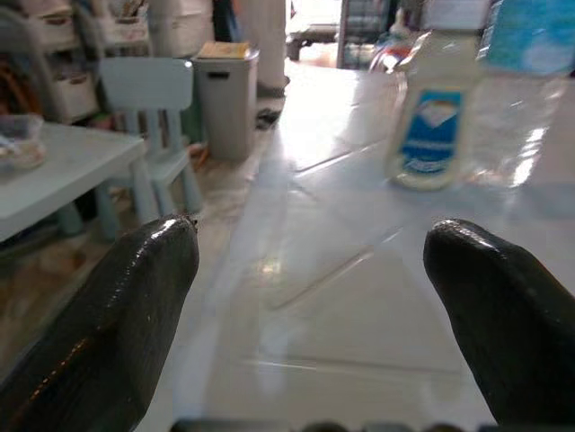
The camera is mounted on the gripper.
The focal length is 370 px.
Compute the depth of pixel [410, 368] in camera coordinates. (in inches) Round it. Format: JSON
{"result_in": 6}
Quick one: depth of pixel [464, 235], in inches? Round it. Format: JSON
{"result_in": 3}
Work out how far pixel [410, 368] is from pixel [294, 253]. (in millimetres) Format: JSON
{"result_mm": 93}
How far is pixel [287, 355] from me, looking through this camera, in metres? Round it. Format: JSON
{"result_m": 0.17}
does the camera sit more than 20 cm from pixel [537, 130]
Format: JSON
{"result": true}
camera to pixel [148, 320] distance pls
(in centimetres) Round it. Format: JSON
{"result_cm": 7}
